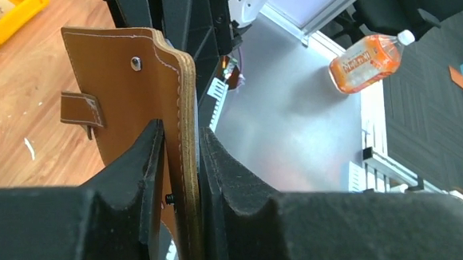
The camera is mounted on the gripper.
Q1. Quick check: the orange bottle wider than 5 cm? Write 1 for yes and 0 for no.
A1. 1

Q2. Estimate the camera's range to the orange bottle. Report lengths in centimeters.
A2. 80.0

